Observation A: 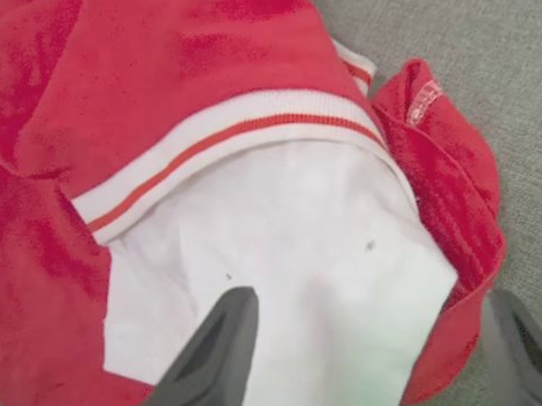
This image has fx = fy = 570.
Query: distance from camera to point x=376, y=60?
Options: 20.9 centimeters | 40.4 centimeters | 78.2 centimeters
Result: 20.9 centimeters
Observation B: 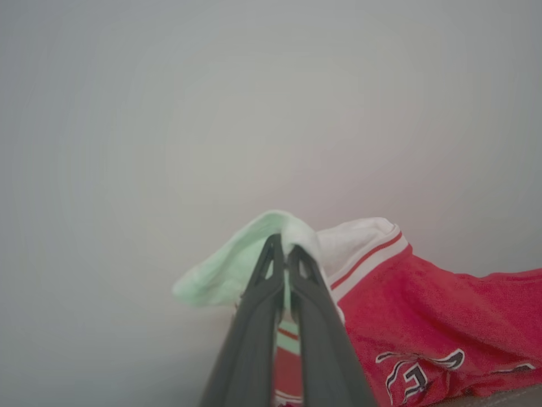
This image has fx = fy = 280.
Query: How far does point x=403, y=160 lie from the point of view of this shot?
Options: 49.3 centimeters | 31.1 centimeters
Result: 31.1 centimeters
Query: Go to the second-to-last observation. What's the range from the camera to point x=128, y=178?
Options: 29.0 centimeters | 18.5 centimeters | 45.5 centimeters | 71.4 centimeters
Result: 18.5 centimeters
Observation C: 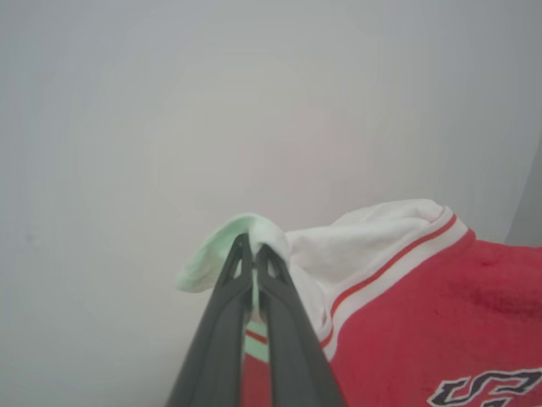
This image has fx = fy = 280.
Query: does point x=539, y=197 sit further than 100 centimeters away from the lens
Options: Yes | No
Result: No
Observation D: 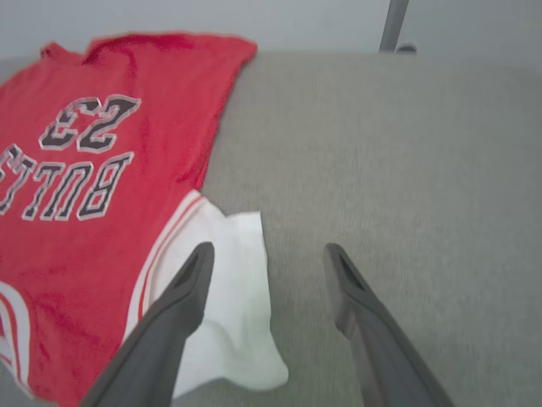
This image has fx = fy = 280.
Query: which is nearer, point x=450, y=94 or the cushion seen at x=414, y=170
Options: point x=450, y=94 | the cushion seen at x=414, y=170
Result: the cushion seen at x=414, y=170
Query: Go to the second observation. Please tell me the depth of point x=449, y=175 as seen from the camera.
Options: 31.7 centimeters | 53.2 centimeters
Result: 31.7 centimeters
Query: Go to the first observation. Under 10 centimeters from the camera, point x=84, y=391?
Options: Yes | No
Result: No
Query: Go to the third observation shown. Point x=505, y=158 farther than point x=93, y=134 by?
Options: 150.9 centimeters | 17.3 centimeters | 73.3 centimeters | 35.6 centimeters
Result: 17.3 centimeters
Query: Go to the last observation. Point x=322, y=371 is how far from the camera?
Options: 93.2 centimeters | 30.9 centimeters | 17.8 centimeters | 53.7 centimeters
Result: 17.8 centimeters
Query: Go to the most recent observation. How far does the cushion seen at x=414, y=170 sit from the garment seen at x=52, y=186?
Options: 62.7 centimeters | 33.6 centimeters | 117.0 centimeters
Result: 33.6 centimeters
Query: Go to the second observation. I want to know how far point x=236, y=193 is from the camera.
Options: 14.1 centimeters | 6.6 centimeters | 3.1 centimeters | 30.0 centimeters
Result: 30.0 centimeters
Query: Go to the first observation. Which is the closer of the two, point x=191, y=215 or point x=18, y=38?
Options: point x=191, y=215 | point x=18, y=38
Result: point x=191, y=215
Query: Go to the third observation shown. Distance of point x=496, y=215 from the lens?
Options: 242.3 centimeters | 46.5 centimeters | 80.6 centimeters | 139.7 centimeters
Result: 46.5 centimeters
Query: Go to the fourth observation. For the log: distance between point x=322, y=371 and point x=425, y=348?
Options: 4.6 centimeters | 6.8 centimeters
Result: 6.8 centimeters
